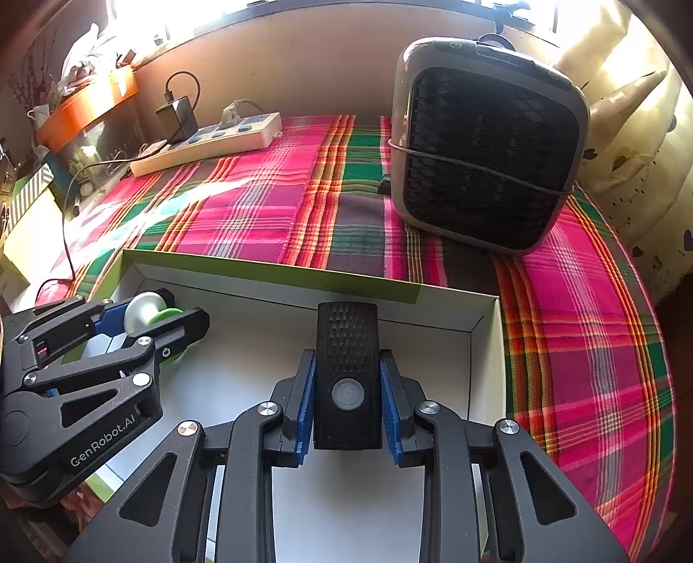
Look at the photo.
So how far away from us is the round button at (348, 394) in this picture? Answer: 9.8 cm
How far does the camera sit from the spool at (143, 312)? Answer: 12.0 cm
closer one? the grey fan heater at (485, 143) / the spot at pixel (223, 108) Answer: the grey fan heater at (485, 143)
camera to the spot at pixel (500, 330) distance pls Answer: 9.5 cm
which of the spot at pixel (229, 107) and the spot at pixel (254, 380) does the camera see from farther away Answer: the spot at pixel (229, 107)
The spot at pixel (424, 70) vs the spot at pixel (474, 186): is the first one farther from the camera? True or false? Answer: false
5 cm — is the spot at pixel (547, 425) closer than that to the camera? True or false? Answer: false
